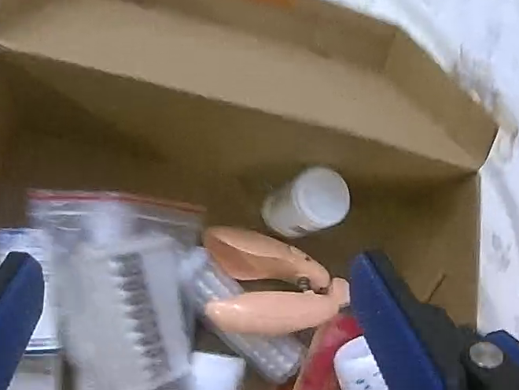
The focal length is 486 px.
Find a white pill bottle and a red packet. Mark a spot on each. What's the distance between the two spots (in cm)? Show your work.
White pill bottle: pixel (307, 202), depth ≈ 26.9 cm
Red packet: pixel (332, 340), depth ≈ 25.7 cm
Difference in the image plane ≈ 8.5 cm
Depth difference = 26.9 - 25.7 = 1.2 cm
Straight-line distance = √(difference in the image plane² + depth difference²) = √(8.5² + 1.2²) = 8.6 cm
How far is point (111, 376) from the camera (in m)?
0.206
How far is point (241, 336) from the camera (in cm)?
24.9
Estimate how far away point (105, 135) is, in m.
0.291
